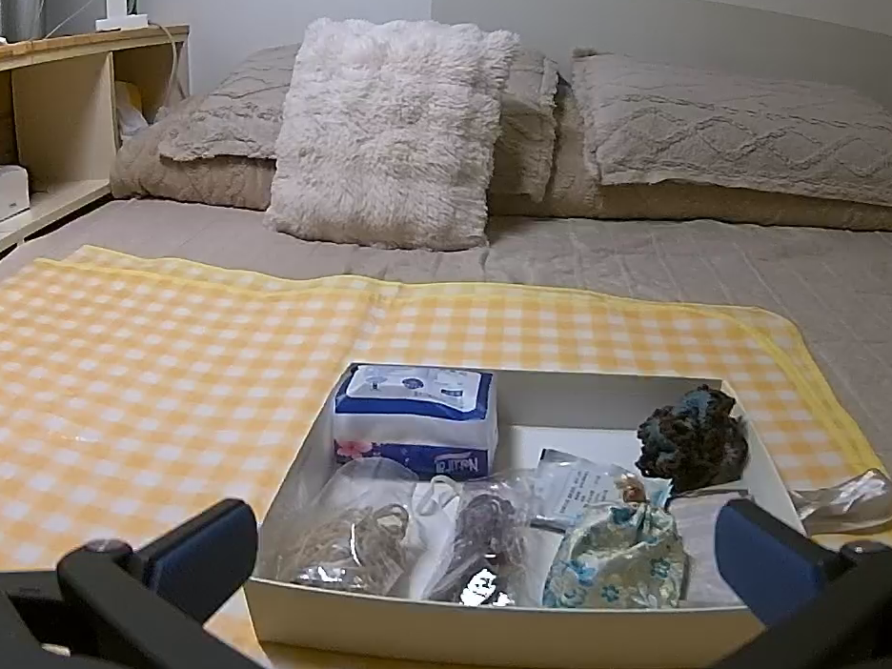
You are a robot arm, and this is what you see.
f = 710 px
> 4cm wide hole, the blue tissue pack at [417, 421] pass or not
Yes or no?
no
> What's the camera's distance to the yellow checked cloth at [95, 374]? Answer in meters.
Approximately 0.624m.
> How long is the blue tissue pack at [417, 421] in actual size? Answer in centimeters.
Probably 12.1cm.
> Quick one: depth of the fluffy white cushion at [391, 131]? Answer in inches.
39.8in.
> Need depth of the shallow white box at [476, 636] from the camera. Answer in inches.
Close to 13.3in.
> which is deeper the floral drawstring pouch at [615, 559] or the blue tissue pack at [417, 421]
It would be the blue tissue pack.
